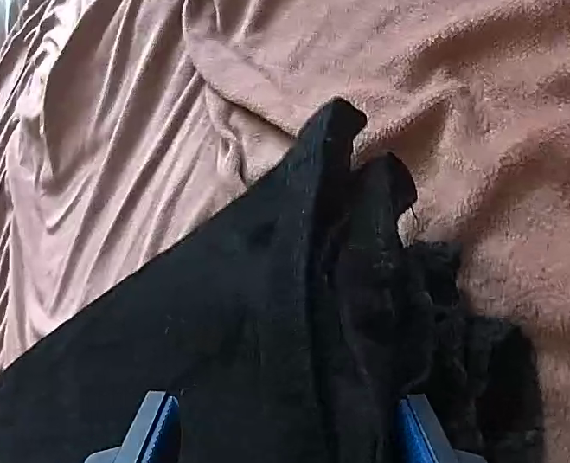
If I'm looking through this camera, how far away is the surface at 391,103 (centimetres)?
19.3cm
Is it the surface at 421,427 or the surface at 458,78 that's farther from the camera?
the surface at 458,78
Compute the depth of the surface at 486,67 in camera coordinates. (Unit: centimetres)
17.1cm
Give the depth of the surface at 471,83 relative to the camera. (Unit: centimetres)
17.4cm
From where this photo was taken, how far away is the surface at 492,262 (centimetres)?
16.1cm
Find the real distance, not the image one, between the surface at 471,83 and the surface at 391,103. (Unit: centimetres)
3.1cm
Need depth of the surface at 361,67 from the camera. (Unit: centimetres)
21.0cm
